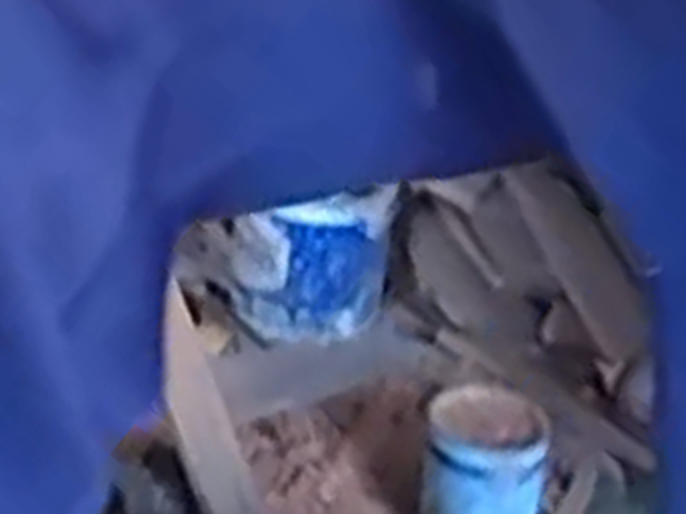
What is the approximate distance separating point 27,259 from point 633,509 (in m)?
1.330

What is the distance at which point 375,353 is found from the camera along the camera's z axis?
1.792 m

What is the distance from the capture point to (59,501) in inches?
13.90

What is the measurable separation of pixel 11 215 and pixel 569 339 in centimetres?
157.0

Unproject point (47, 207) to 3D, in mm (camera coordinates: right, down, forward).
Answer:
(-62, -10, 313)

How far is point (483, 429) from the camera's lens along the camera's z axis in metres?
1.522

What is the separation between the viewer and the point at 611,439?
5.394ft

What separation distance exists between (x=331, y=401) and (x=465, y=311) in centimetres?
19.4

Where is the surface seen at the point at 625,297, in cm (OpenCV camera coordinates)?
(31.9, 4.5, 179.1)

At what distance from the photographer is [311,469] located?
1565 millimetres

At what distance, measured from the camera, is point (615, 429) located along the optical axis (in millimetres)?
1650

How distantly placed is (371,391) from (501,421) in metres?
0.248

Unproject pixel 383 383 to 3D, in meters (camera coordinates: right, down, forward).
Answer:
(0.044, 0.144, 1.761)

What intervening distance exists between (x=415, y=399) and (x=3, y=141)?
1.489 m

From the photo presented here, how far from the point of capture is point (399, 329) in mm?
1811

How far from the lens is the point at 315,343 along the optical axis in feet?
5.863

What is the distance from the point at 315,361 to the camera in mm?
1779
